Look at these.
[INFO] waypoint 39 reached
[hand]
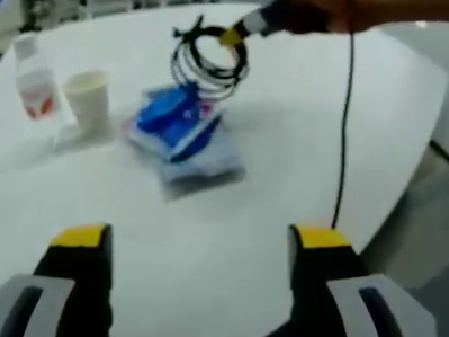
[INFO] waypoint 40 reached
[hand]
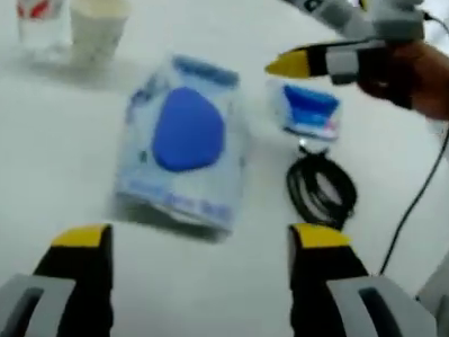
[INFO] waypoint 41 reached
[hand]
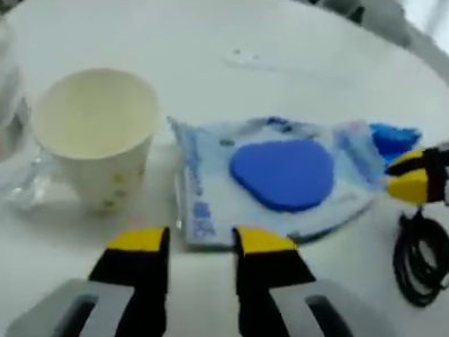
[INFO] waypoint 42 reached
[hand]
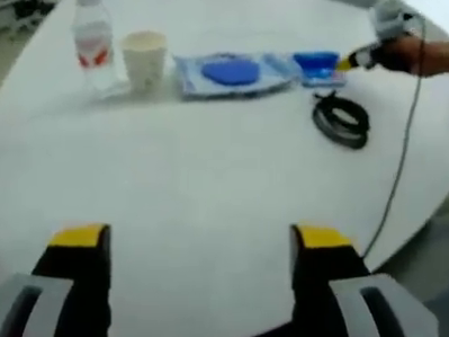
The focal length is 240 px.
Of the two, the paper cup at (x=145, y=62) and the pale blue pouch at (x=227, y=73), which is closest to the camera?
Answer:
The paper cup.
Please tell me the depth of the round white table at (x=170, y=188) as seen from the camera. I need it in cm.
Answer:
26.2 cm.
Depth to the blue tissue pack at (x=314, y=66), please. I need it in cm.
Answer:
44.1 cm.
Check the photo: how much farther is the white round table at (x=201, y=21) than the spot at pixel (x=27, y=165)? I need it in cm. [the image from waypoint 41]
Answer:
28.5 cm.
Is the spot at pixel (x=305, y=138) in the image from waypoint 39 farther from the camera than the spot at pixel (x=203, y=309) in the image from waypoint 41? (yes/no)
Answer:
Yes.
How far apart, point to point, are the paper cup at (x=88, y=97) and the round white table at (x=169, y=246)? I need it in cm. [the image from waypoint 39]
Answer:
22.4 cm.
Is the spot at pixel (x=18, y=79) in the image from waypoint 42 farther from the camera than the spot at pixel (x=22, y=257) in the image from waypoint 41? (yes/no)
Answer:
Yes.
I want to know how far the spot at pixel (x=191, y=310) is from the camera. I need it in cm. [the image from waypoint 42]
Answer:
19.3 cm.
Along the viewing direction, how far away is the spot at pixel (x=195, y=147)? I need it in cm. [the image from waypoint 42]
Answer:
30.1 cm.
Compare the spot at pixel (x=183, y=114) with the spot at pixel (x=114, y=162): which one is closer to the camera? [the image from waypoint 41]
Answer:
The spot at pixel (x=114, y=162).
